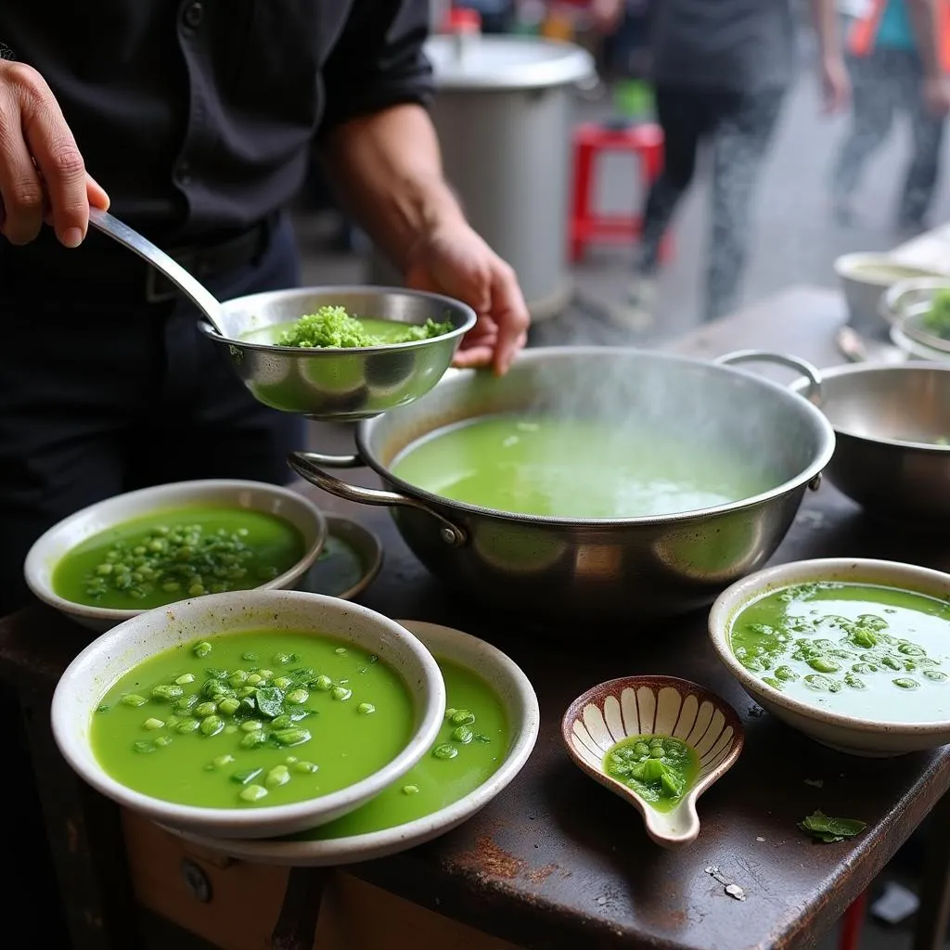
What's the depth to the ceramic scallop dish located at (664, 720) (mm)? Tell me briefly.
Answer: Roughly 987 millimetres.
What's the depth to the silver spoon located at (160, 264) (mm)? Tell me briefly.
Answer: Roughly 1091 millimetres.
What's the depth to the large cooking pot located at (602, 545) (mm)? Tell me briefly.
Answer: Roughly 1012 millimetres.
